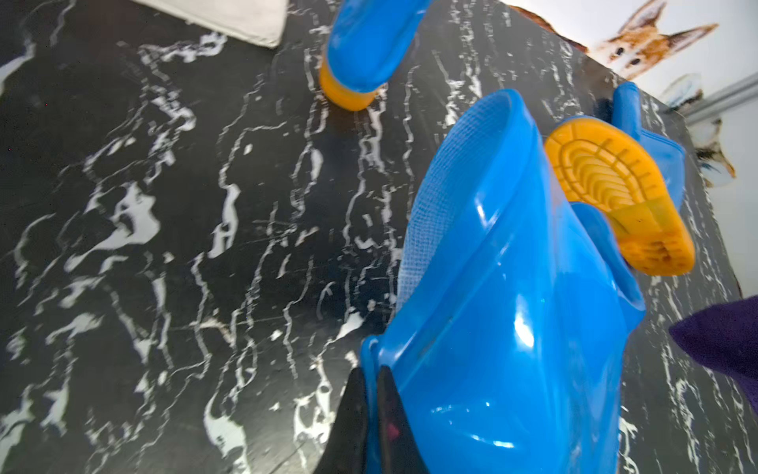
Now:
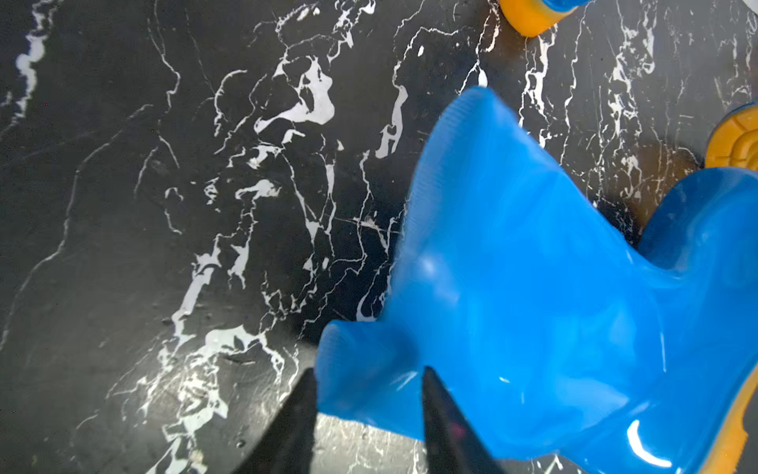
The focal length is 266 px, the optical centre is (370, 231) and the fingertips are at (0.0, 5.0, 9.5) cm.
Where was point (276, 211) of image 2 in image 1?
[98, 342]
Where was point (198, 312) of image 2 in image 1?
out of view
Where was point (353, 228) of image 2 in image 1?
[191, 333]
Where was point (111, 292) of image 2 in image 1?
out of view
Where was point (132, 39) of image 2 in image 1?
out of view
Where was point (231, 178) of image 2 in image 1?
[40, 325]
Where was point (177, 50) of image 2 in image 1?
out of view
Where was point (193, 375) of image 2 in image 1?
out of view
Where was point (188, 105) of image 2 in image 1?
out of view
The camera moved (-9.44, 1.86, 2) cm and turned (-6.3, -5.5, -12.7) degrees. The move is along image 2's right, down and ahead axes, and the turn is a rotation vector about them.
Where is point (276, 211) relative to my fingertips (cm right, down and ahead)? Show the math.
Match in image 1: (98, 342)
Lens distortion: small
With the camera's turn undone = (98, 342) rotated by (6.3, 5.5, 12.7) degrees = (139, 249)
Disparity in x = 139 - 276 = -137 px
Pixels from centre = 139 - 370 = -231 px
Depth = (focal length · move right - pixels from centre · move ahead) / disparity = (266 · (-9.44) - (-231) · 2) / (-137) = (-2511.04 - (-462)) / (-137) = -2049.04 / (-137) = 15.0 cm
Right of the camera = (x - centre x) · depth / focal length = (276 - 370) · 15.0 / 266 = -5.3 cm
Down from the camera = (y - centre y) · depth / focal length = (211 - 231) · 15.0 / 266 = -1.1 cm
Offset = (right, down, depth) - fingertips = (-5.3, -1.1, 15.0) - (0.0, 5.0, 9.5) = (-5.3, -6.1, 5.5) cm
Would the fingertips close on that exact spot? no
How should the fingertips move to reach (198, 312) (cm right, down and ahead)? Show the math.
Match in image 1: out of view, so can't triangulate
Depth by eye ≈ 13.4 cm
Right of the camera ≈ -8.7 cm
Down from the camera ≈ 3.8 cm
Offset = (right, down, depth) - fingertips = (-8.7, 3.8, 13.4) - (0.0, 5.0, 9.5) = (-8.7, -1.2, 3.9) cm
Would the fingertips close on that exact spot? no
